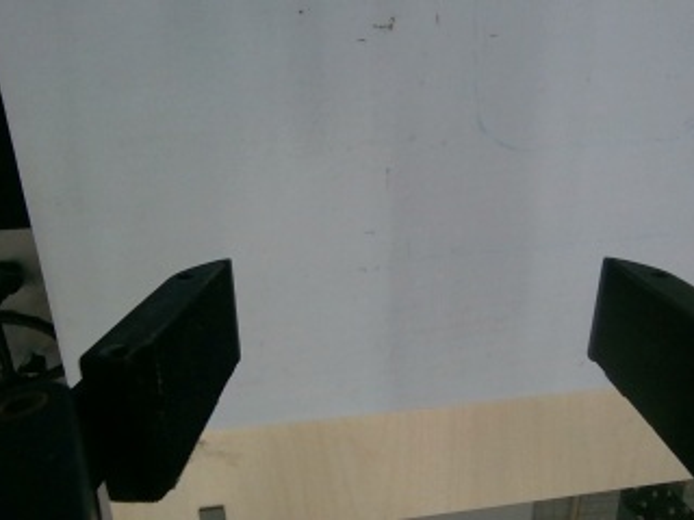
Along the camera's viewing axis, the point at x=382, y=499 is 15.8 inches out.
The real-world distance between the point at x=74, y=352 and the point at x=81, y=267 is approximately 2.4 inches.
The 3D distance between the point at x=228, y=83 and the point at x=387, y=141 comes to 4.2 inches.
A string stretched from the point at x=382, y=499 to the point at x=157, y=232 would measure 11.3 inches.
The distance between the lens and the point at x=387, y=141 is 12.5 inches.
The distance between the lens and the point at x=74, y=352 is 13.2 inches.
The estimated depth of the point at x=157, y=232 from the camera is 12.6 inches.
